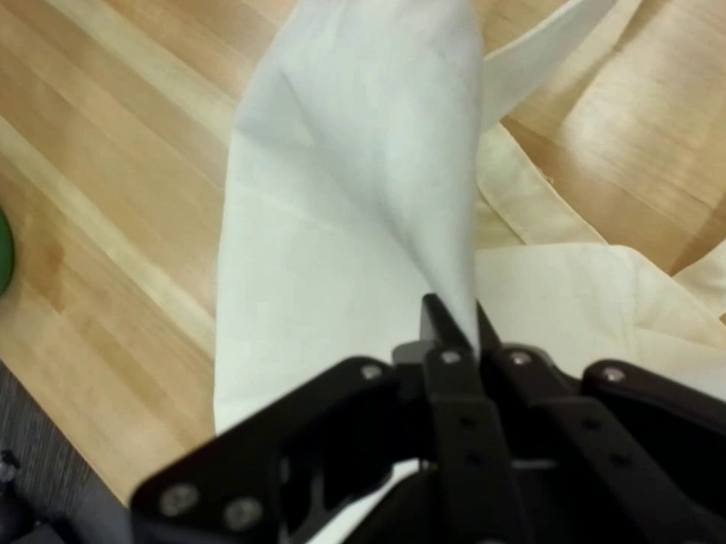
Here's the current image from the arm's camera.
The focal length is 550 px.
### Check the photo: how much farther is the spot at (122, 338) than the spot at (692, 288)?
about 18.0 centimetres

### Which sits further from the lens, the spot at (129, 207) or the spot at (100, 492)?
the spot at (100, 492)

### Work out how far the table at (119, 152) is from the camera's viewpoint.
about 39.9 centimetres

### How far back from the lens is the spot at (107, 181)?
about 40.9 centimetres

### Who's farther from the camera here, the spot at (203, 167) or the spot at (51, 140)?
the spot at (51, 140)

### Measure how far the table at (119, 152) and the spot at (203, 167) are from each other.
about 7.9 centimetres

